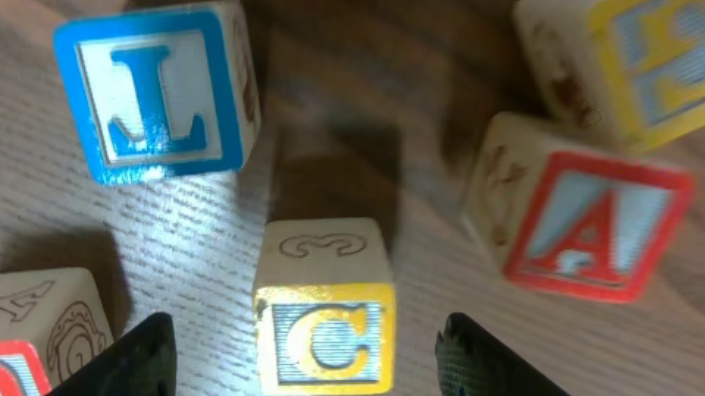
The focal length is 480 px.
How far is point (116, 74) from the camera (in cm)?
8.3
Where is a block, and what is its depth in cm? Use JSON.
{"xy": [323, 286], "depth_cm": 9.8}
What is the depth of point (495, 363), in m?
0.071
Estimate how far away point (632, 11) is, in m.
0.079
